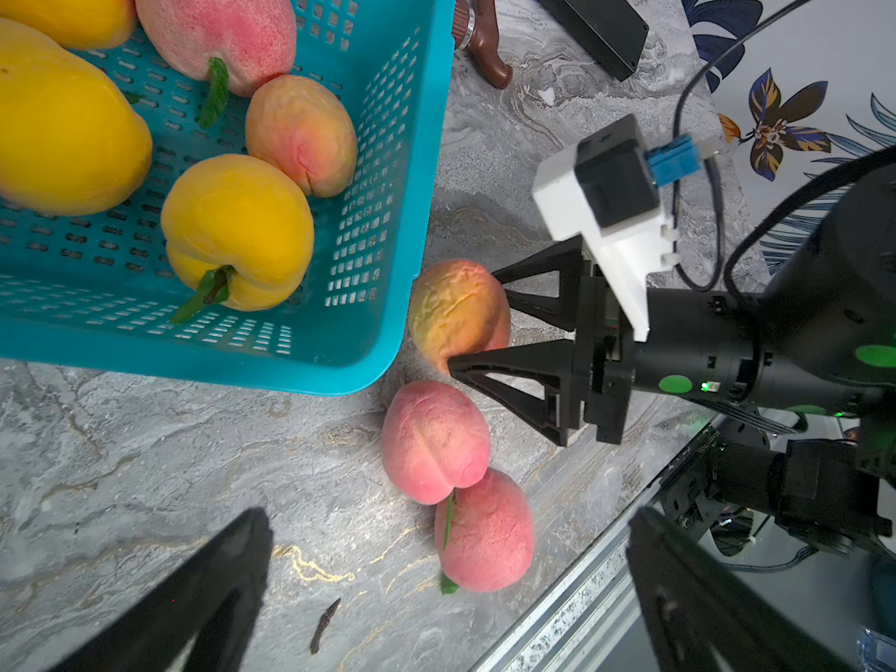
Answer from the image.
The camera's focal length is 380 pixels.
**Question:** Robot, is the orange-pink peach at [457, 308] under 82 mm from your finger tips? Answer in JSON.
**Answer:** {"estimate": false}

